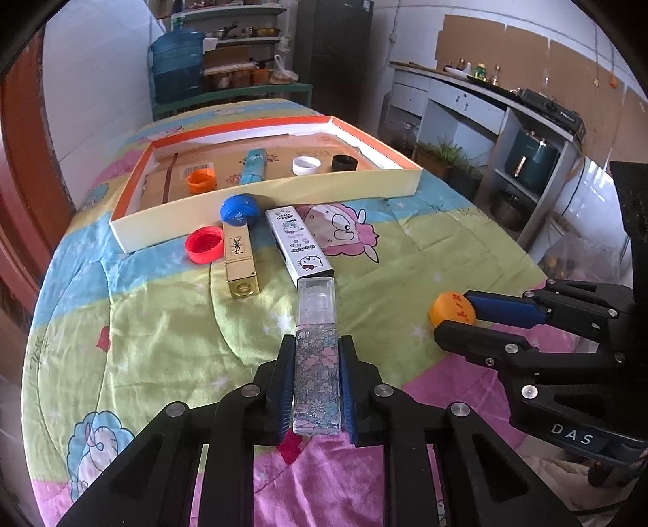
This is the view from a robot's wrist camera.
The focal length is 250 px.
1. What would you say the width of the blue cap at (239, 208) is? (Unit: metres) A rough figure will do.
0.03 metres
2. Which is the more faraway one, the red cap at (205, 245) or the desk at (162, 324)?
the red cap
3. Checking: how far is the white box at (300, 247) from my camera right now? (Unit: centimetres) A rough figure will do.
17 centimetres
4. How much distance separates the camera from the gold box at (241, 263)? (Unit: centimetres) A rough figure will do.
15 centimetres
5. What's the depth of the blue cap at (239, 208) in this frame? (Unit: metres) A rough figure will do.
0.17 metres
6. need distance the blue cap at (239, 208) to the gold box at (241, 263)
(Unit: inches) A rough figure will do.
2 inches
